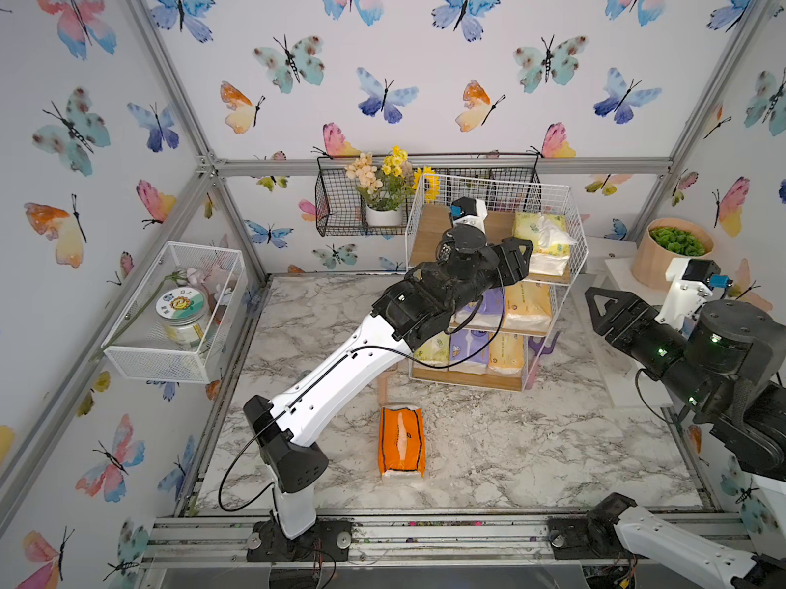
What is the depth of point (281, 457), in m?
0.41
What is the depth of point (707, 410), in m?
0.40
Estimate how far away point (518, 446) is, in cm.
87.7
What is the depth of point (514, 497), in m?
0.81
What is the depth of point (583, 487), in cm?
82.0
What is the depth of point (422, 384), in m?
0.98
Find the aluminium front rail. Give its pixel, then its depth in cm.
(464, 538), 76.4 cm
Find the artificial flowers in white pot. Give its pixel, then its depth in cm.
(385, 196), 94.6 cm
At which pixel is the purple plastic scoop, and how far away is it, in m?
(536, 347), 1.058 m
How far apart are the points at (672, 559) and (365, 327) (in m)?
0.56
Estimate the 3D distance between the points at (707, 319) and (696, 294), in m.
0.12
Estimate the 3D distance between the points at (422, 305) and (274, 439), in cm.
23.4
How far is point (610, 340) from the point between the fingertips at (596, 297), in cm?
11.0
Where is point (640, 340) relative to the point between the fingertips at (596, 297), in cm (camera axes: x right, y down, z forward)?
1.0, 5.7, -9.5
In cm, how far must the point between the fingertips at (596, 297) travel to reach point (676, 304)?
11.1
